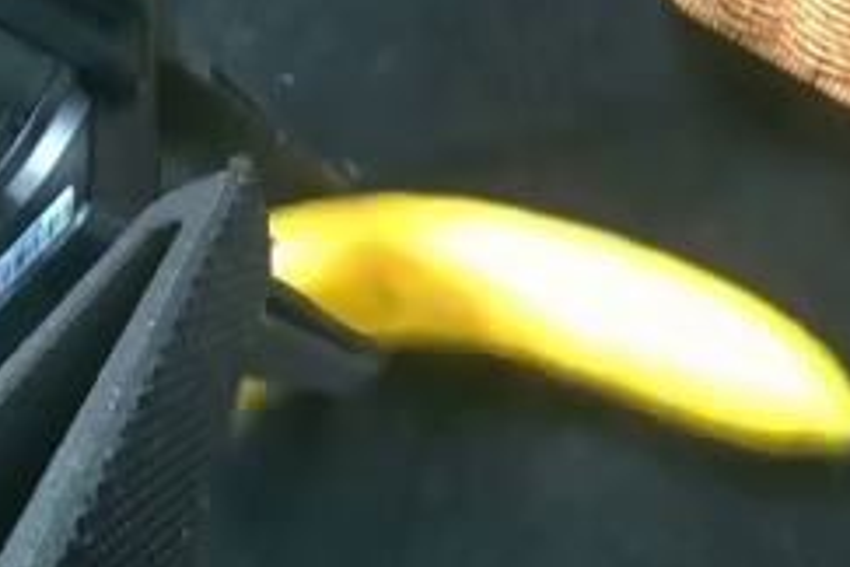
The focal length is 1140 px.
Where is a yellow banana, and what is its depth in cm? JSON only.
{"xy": [466, 274], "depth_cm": 28.7}
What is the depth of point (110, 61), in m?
0.221
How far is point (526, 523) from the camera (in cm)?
30.4
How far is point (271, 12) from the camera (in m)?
0.371
